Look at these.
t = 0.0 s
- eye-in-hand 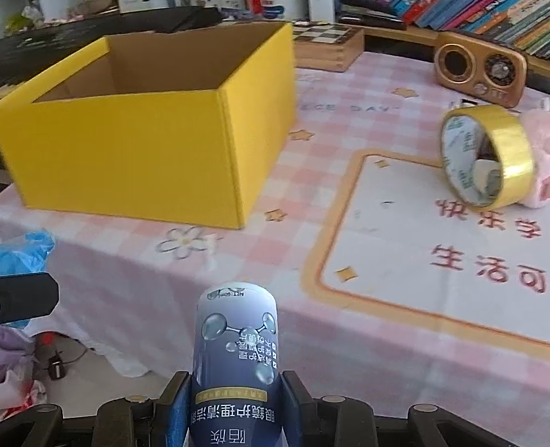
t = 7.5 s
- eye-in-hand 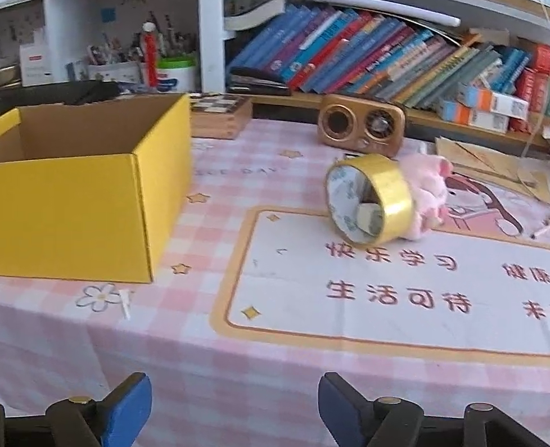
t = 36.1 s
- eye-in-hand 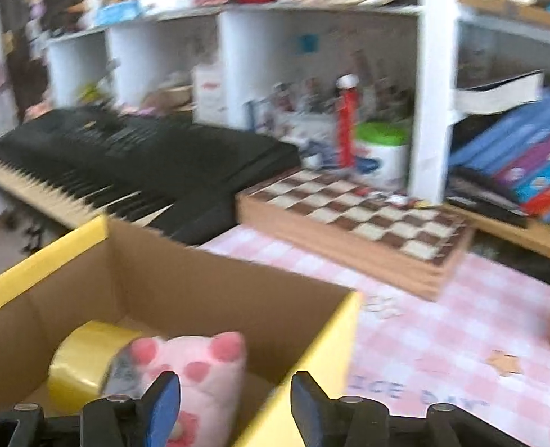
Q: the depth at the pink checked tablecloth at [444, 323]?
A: around 39.2 centimeters
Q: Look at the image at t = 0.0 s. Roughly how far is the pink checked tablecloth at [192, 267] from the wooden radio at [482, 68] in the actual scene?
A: around 47.6 centimeters
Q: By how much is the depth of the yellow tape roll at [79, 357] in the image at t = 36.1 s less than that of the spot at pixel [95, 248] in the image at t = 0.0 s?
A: 7.9 centimeters
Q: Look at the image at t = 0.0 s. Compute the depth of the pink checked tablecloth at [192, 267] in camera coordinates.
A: around 29.9 centimeters
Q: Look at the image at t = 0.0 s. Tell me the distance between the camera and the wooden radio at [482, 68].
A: around 50.4 centimeters
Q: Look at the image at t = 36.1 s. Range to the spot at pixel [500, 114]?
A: around 51.7 centimeters
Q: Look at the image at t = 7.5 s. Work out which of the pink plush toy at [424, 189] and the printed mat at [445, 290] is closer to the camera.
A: the printed mat
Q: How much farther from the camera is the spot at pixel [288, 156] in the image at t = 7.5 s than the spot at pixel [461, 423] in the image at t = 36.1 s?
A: 54.2 centimeters
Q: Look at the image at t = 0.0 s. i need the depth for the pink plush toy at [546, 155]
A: around 31.5 centimeters
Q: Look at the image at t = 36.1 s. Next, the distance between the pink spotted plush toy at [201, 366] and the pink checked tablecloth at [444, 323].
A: around 25.9 centimeters
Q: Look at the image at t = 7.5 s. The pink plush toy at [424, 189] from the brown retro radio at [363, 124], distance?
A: around 23.8 centimeters
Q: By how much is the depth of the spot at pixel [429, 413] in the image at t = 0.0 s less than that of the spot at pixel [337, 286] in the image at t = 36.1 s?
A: 17.2 centimeters
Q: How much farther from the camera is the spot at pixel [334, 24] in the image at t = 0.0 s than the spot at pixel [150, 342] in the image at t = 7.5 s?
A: 39.3 centimeters
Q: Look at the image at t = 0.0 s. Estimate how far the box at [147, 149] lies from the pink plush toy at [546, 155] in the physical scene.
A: around 33.5 centimeters
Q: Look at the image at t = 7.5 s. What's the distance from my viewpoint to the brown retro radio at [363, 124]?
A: around 62.6 centimeters
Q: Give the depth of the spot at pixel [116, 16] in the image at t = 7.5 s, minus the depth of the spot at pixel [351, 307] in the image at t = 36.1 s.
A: 74.7 centimeters
